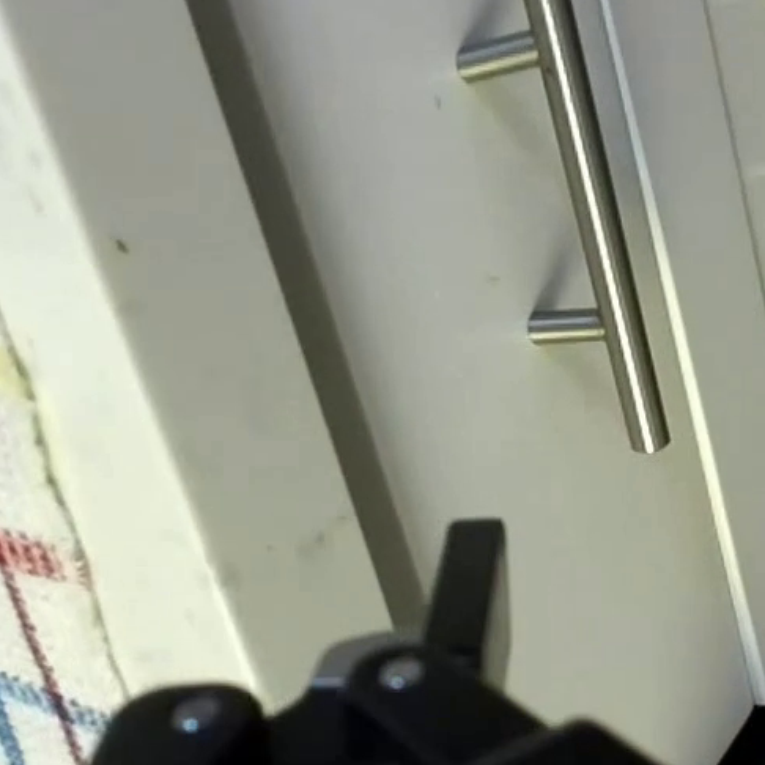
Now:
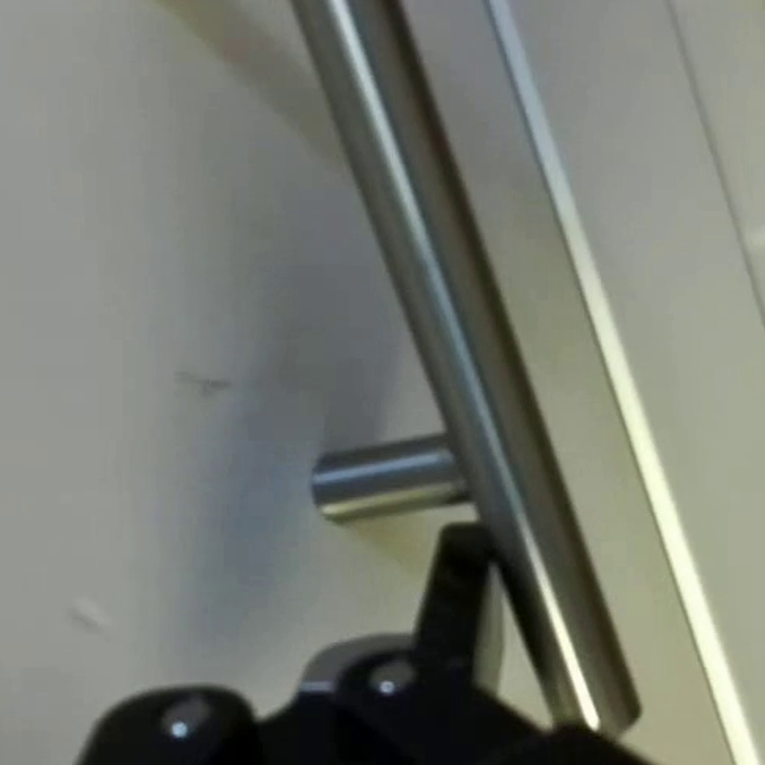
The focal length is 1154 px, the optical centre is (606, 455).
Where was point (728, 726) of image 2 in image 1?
[707, 474]
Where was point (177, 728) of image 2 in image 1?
on the gripper
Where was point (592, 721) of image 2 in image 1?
[652, 439]
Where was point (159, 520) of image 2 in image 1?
[479, 337]
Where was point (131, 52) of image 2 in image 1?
[470, 124]
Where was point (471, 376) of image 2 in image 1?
[615, 286]
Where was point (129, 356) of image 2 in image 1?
[470, 266]
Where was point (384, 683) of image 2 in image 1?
on the gripper
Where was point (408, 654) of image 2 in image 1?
on the gripper
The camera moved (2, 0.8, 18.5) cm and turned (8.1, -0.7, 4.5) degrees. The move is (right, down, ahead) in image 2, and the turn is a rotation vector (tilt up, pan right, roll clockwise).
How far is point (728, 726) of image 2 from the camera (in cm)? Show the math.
Same point in image 1: (707, 474)
Lens distortion: small
Corrected for the turn = (707, 474) rotated by (-8.1, 0.7, -4.5) degrees = (730, 630)
Shift in y = 630 − 726 = -96 px
Pixels from centre = 630 − 455 = 175 px
Depth = (focal length × move down − pixels from centre × move ahead) ÷ shift = (1154 × 0.8 − 175 × 18.5) ÷ (-96) = (923.2 − 3237.5) ÷ (-96) = -2314.3 ÷ (-96) = 24.1 cm
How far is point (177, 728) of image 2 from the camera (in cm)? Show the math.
Same point in image 1: it moves with the camera, so can't triangulate
Depth by eye ≈ 10.3 cm
